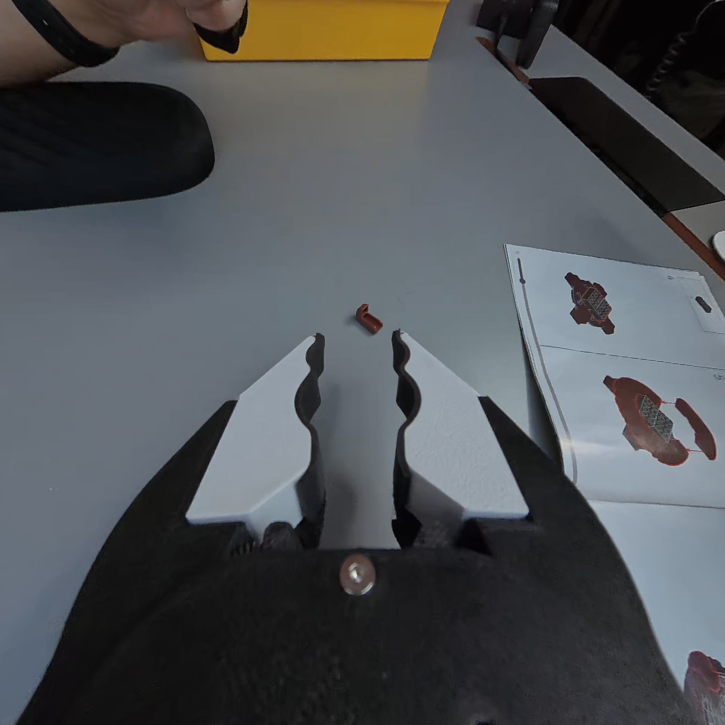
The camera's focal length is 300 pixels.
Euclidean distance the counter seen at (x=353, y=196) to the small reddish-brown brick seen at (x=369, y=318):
12.4 cm
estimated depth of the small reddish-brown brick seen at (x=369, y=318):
19.8 cm
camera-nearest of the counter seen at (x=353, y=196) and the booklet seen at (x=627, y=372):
the booklet
